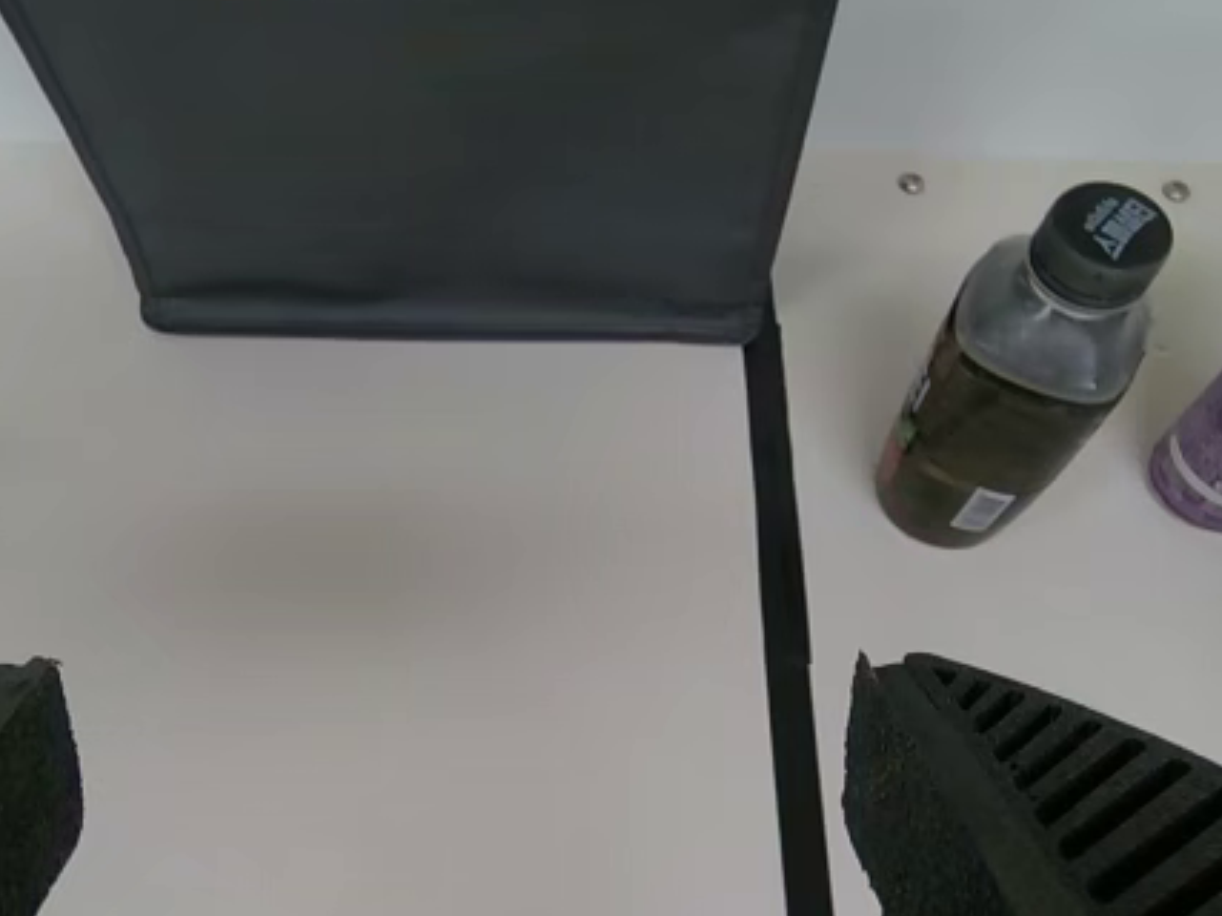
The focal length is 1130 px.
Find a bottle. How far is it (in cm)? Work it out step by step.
Location: (1040, 344)
Endpoints: (946, 324), (1112, 407)
Size in the image = √((1112 - 946)² + (407 - 324)²) = 186 px
Actual size ≈ 6.4 cm
Depth = focal length × actual size / size in the image = 1130 × 6.4 / 186 = 38.9 cm
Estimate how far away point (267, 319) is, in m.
0.53
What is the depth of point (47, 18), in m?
0.39
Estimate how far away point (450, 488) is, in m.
0.51
